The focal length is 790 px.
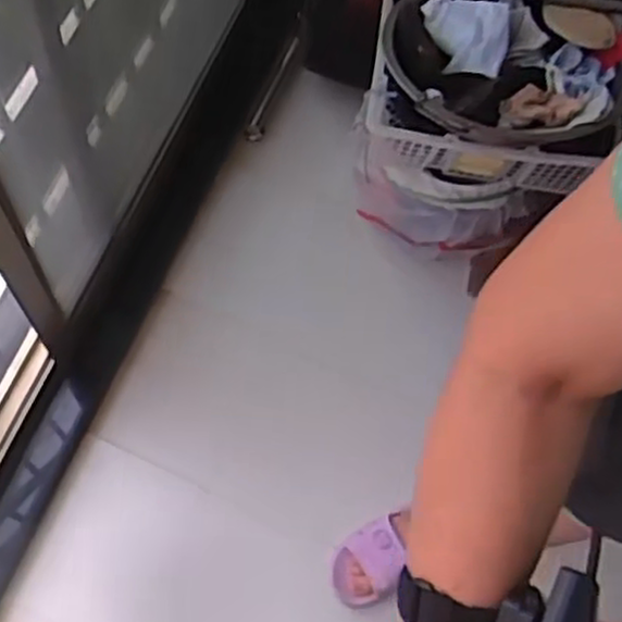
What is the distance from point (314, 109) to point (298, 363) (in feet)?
1.66

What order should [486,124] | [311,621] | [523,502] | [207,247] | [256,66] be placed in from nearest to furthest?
[523,502], [486,124], [311,621], [207,247], [256,66]

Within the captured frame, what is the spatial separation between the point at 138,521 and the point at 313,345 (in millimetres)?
425

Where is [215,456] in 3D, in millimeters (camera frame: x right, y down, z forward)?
(-164, 247, 1323)

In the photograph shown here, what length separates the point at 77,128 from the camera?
1.20 meters

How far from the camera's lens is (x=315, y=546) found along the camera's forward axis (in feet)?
4.29

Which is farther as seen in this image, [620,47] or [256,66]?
[256,66]

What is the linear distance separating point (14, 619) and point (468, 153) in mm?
974

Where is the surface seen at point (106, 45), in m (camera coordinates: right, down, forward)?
(-0.382, -0.495, 1.433)

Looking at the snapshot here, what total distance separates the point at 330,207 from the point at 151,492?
1.957 ft

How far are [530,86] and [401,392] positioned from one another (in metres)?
0.53

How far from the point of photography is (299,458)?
1354 millimetres

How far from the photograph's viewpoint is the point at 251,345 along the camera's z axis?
1378 mm

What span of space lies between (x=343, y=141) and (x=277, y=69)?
0.23 metres

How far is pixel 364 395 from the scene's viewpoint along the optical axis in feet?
4.57

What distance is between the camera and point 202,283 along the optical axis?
1.40 meters

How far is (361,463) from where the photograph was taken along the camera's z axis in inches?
53.67

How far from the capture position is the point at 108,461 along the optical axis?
127.2 centimetres

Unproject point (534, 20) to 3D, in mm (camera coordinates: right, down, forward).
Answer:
(319, -426, 1233)

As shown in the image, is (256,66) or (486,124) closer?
(486,124)

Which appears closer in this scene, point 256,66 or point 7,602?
point 7,602

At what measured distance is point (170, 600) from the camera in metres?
1.23

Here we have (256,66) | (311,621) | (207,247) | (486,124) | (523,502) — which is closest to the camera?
(523,502)
